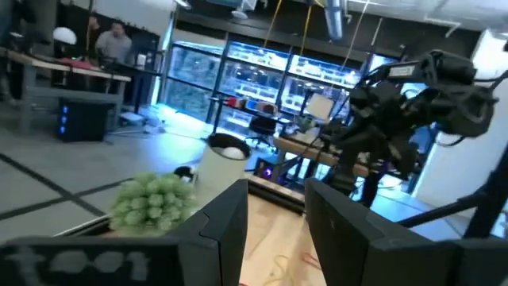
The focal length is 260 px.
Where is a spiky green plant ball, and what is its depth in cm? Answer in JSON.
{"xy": [154, 203], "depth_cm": 39.4}
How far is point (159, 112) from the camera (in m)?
5.50
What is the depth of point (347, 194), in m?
0.72
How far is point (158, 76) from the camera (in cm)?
509.1
